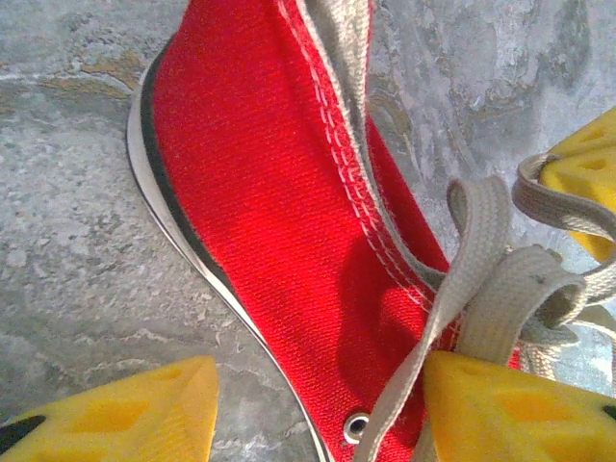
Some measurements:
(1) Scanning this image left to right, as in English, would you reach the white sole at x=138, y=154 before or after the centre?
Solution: before
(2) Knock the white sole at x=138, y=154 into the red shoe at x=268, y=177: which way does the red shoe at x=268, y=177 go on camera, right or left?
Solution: right
